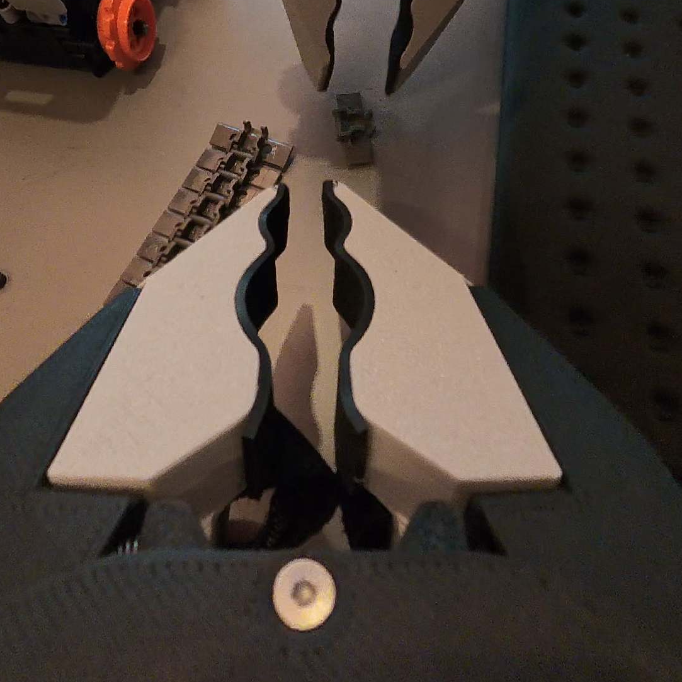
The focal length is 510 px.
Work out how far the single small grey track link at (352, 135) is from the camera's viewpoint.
0.210 m.
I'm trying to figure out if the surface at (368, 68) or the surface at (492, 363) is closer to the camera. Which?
The surface at (492, 363).
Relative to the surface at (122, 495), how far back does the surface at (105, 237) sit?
0.140 m.
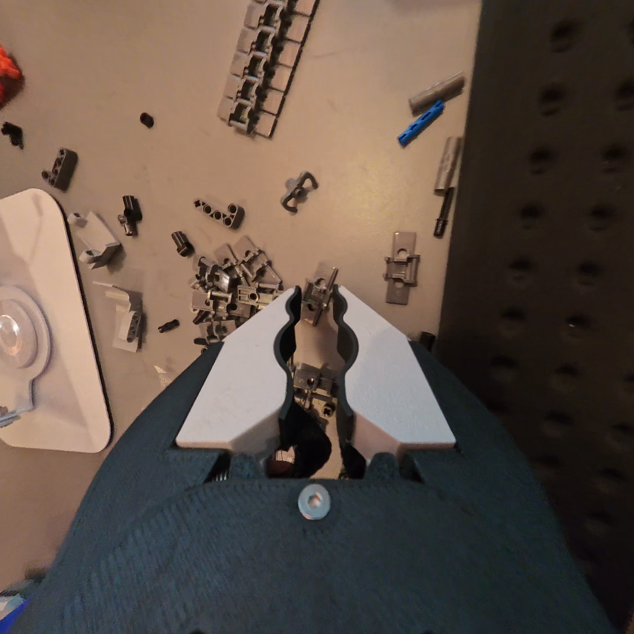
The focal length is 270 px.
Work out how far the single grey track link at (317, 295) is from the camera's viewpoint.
0.162 m.
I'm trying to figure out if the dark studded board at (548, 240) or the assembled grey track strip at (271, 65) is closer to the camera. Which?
The dark studded board.
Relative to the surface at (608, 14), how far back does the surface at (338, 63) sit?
0.045 m.
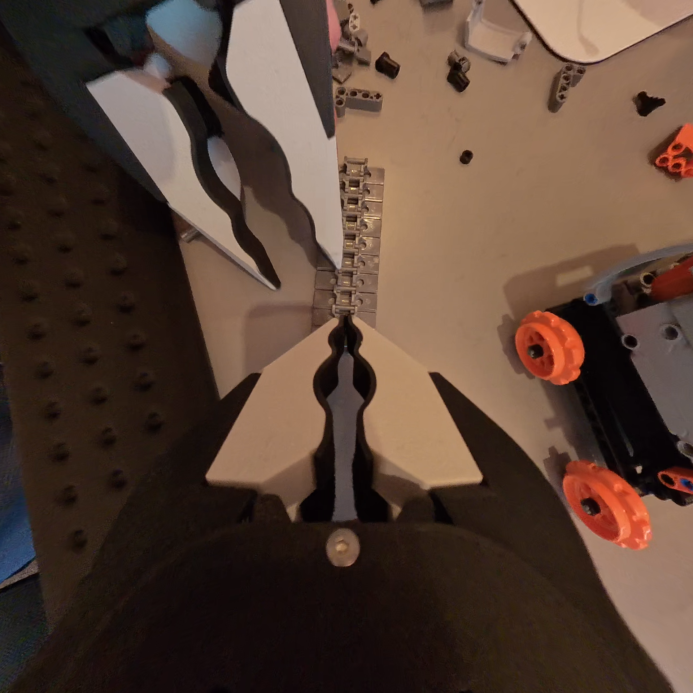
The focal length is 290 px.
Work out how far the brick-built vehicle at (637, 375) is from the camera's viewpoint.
0.139 m.
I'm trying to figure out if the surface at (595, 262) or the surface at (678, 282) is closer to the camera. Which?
The surface at (678, 282).
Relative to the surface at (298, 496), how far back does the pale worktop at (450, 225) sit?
0.114 m.
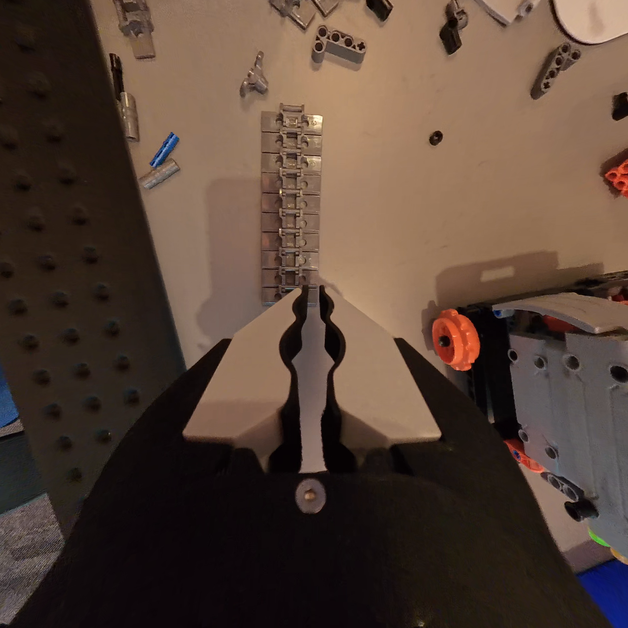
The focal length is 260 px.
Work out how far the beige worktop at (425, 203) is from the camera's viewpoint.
0.181 m.
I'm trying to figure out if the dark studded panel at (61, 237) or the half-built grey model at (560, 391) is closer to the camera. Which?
The half-built grey model.
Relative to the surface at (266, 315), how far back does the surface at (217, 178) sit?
0.063 m.
